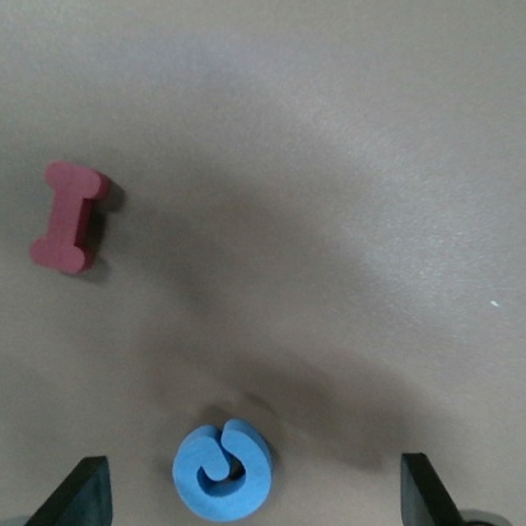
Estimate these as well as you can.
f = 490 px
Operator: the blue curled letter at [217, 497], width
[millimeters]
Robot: Around 30 millimetres.
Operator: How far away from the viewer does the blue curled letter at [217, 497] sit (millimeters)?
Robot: Around 152 millimetres.
